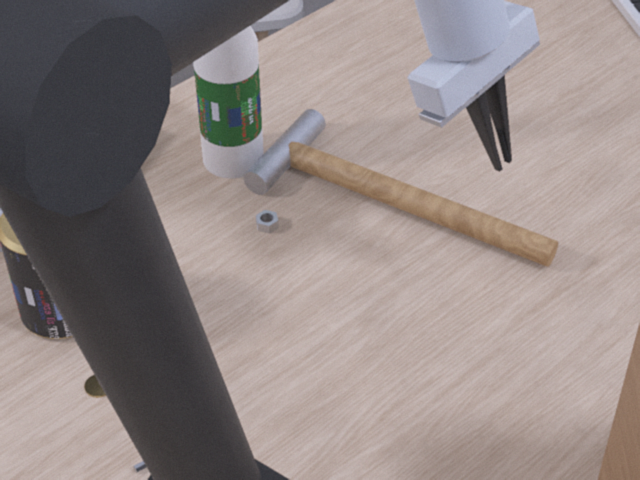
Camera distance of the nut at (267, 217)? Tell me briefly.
Estimated at 1142 mm.
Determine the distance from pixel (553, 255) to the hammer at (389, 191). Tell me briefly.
Best guess: 162 mm.
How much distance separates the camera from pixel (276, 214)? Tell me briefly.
Roughly 1137 mm.
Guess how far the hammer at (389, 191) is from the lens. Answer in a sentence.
It's about 1141 mm away.
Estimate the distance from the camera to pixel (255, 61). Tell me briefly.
1113 mm from the camera.
